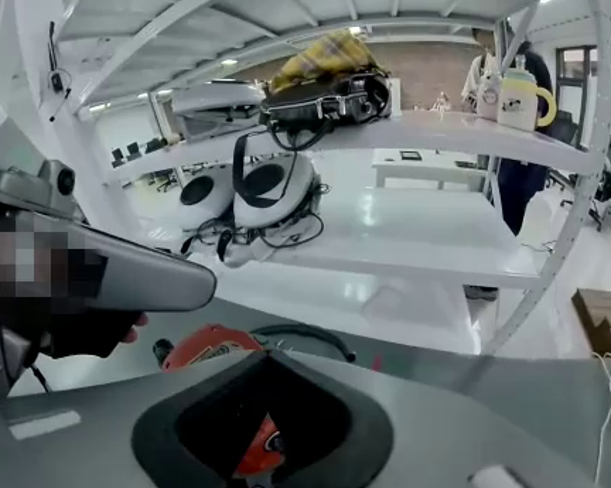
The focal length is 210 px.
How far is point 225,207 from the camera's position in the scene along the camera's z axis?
88.1 cm

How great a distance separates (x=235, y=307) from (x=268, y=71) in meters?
5.960

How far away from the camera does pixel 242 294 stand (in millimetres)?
1198

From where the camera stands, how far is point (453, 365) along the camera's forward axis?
67.0cm

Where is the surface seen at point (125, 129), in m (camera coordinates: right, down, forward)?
(-4.630, -3.071, 3.989)

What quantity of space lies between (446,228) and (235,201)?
0.789 meters

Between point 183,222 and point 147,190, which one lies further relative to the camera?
point 147,190

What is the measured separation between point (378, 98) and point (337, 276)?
0.972 metres

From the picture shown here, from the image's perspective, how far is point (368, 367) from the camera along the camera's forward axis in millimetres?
719

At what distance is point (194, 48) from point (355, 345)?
1.412 metres

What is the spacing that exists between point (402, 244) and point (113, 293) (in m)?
0.748

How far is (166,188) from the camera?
3928 millimetres

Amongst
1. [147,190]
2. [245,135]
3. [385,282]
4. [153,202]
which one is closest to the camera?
[245,135]

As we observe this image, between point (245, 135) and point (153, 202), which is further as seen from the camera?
point (153, 202)

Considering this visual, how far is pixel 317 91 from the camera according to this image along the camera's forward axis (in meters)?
0.395

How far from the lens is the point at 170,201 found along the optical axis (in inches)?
128.32

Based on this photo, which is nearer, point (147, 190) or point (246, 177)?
point (246, 177)

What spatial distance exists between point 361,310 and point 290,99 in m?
0.953

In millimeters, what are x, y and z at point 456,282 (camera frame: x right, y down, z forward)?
(452, 113, 586)

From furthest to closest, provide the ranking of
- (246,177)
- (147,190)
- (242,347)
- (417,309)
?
(147,190)
(417,309)
(246,177)
(242,347)

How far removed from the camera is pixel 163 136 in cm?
118.1

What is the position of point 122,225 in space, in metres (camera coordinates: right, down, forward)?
(-1.131, -0.114, 1.037)

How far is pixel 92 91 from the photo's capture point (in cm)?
50.1
